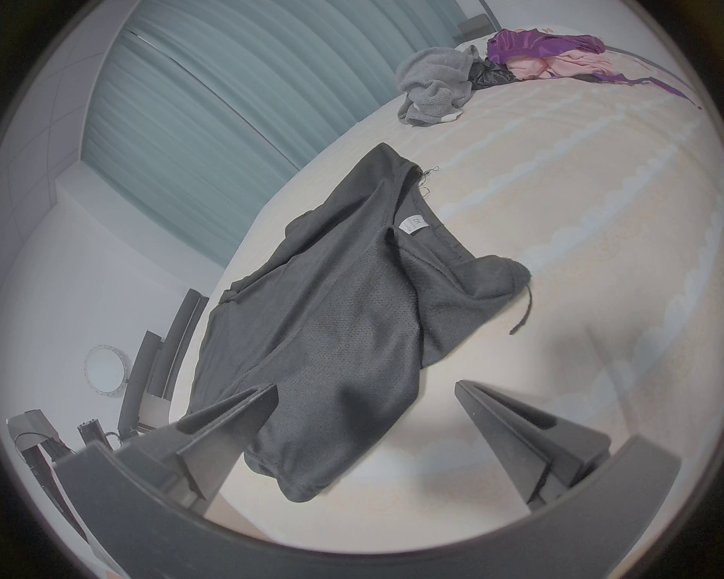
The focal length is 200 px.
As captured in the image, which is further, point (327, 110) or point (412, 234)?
point (327, 110)

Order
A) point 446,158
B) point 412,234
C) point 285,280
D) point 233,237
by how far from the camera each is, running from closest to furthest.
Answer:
point 412,234 < point 446,158 < point 285,280 < point 233,237

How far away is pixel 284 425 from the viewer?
0.126m

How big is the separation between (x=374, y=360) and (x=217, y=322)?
47.2 cm

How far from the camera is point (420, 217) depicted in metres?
0.159

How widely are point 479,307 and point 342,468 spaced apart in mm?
121

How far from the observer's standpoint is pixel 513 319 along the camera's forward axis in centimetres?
8.4

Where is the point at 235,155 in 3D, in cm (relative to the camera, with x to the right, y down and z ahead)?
(-101.4, -107.8, 121.3)

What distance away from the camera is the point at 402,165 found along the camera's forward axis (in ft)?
0.618

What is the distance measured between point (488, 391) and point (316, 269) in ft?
0.625

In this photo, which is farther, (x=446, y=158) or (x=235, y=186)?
(x=235, y=186)

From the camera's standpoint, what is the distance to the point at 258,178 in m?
1.395

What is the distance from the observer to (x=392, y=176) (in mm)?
208

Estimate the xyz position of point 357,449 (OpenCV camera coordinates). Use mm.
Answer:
(-2, 91, 92)

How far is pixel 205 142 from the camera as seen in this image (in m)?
1.070

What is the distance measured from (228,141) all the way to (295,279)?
1.718 m

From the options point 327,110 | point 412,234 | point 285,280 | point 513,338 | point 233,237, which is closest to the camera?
point 513,338

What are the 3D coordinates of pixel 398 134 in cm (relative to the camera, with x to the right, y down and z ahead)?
(7.5, -31.6, 33.2)

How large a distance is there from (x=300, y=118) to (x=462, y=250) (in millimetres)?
1583

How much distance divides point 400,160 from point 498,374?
0.220m

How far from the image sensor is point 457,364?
9.1 cm

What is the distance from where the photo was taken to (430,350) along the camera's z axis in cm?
10.2
